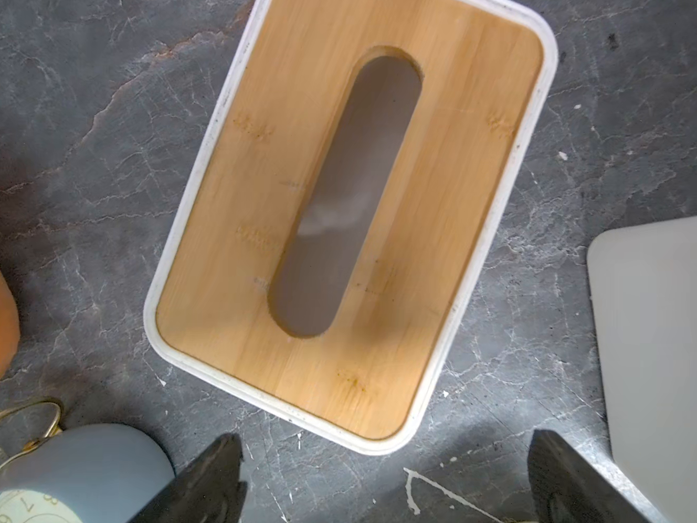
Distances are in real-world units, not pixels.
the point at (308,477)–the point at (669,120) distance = 27.5 centimeters
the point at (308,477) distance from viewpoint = 20.8 centimeters
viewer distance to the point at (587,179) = 18.1 centimeters
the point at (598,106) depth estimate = 18.0 centimeters
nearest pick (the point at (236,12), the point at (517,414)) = the point at (517,414)
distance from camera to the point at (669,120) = 17.4 centimeters
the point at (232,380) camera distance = 15.2 centimeters
